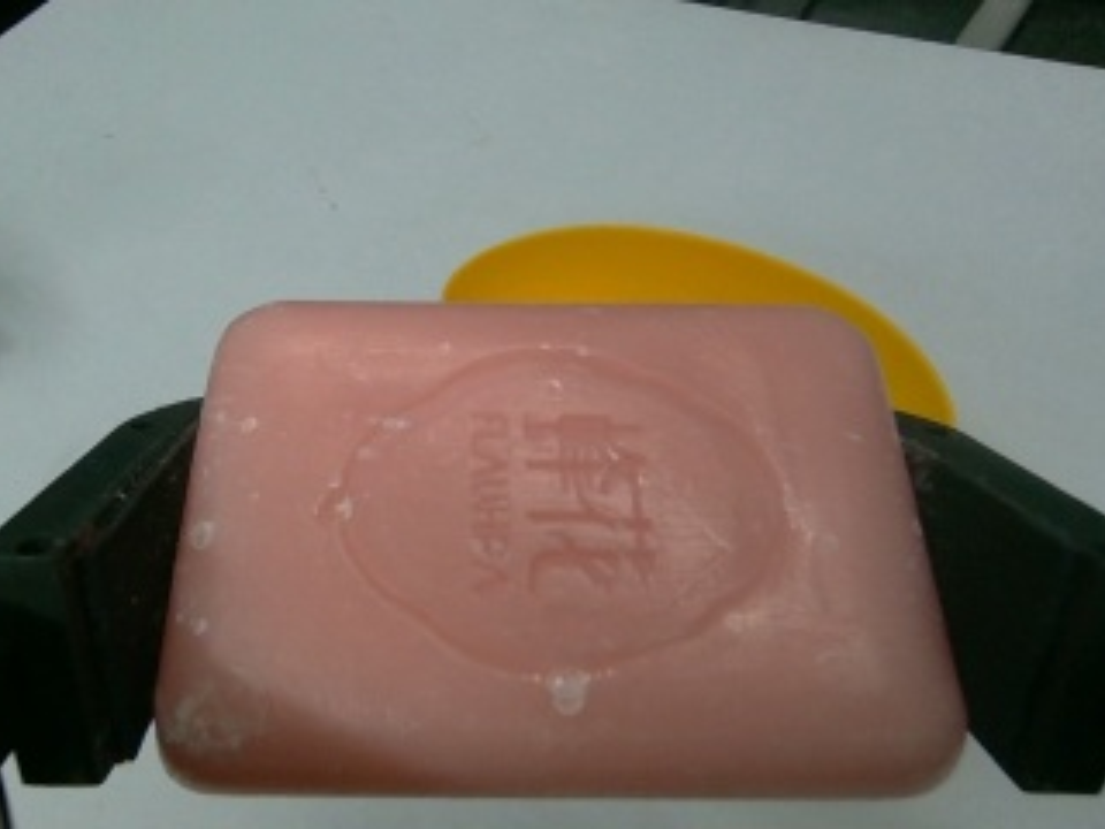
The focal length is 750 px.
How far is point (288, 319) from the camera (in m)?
0.086
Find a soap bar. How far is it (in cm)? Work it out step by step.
Pixel: (554, 578)
Edges: (182, 547), (925, 554)
Size in the image = √((925 - 182)² + (554 - 547)²) = 743 px
Actual size ≈ 7.5 cm
Distance = focal length × actual size / size in the image = 750 × 7.5 / 743 = 7.6 cm
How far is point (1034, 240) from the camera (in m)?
0.246
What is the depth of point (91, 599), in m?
0.065
